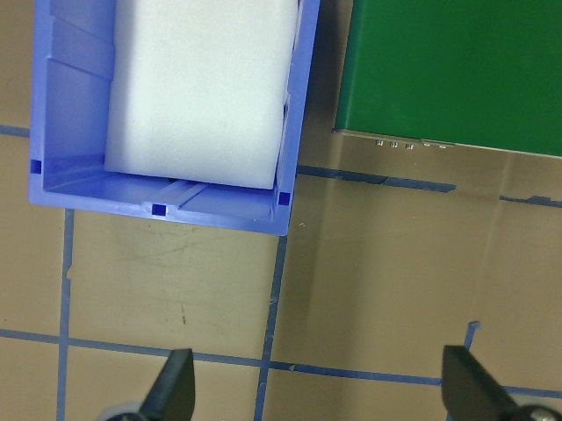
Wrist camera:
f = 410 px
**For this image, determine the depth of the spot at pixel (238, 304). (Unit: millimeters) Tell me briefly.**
483 millimeters or so.

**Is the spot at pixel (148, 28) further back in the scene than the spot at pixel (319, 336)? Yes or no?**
no

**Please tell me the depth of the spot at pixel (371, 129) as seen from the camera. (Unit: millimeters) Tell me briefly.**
Its depth is about 374 millimeters.

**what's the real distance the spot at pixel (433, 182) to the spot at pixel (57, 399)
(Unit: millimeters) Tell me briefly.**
approx 528 millimeters

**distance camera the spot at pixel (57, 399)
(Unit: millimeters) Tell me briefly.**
It's 508 millimeters away.

